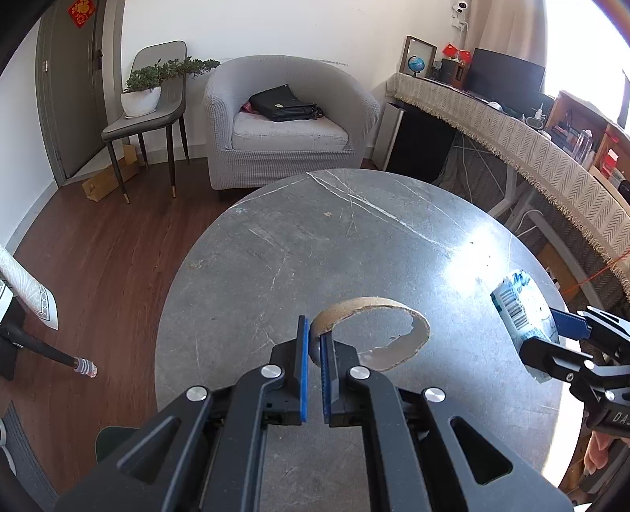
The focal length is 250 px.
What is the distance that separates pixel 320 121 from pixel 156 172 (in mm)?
1062

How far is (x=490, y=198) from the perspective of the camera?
117.3 cm

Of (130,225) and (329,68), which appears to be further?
(329,68)

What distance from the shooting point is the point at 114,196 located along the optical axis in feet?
3.444

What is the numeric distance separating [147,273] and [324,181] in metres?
0.797

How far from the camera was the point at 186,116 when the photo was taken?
1.166m

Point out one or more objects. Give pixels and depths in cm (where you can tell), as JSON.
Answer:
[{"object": "cloth-covered desk", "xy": [515, 129]}, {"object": "round grey marble table", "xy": [316, 236], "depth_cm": 22.6}, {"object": "brown cardboard tape core", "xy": [379, 312]}, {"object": "grey armchair", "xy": [284, 121], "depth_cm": 96.0}, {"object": "packet", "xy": [522, 309]}, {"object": "potted plant", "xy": [143, 93], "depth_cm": 72.8}]

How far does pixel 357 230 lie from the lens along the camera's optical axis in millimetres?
241

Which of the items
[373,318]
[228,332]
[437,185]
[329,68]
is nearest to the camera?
[228,332]

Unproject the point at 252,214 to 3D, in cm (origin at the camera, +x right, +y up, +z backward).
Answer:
(-6.2, 4.1, -23.6)

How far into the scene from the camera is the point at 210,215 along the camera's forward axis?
101.5 centimetres

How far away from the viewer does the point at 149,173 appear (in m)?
1.235

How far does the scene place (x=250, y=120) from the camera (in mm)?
938

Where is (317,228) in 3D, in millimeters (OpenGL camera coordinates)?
(2, 27, -234)

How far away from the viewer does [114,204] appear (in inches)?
39.49

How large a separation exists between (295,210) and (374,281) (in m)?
0.110

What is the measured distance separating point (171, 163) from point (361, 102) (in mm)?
905

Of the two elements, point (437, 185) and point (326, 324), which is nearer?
point (326, 324)
